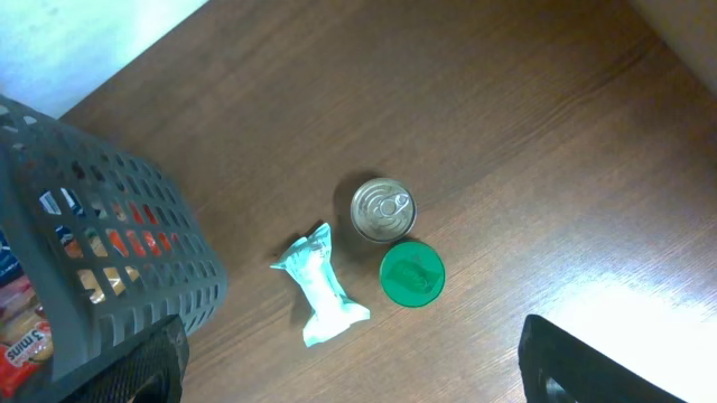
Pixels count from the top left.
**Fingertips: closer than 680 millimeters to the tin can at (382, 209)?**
Yes.

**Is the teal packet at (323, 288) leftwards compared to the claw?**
Yes.

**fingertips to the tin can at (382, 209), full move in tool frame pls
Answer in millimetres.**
Right 30 millimeters; down 115 millimeters; forward 309 millimeters.

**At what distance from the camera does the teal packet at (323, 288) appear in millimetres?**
Approx. 415 millimeters.

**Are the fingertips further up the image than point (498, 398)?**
Yes.

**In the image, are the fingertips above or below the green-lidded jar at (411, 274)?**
Below.

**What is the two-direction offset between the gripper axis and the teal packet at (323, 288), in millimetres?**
Left 38 millimeters; down 193 millimeters.

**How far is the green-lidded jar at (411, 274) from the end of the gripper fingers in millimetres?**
Approx. 276 millimeters.

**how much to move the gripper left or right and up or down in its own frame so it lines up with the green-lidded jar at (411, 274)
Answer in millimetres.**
Right 55 millimeters; down 147 millimeters.

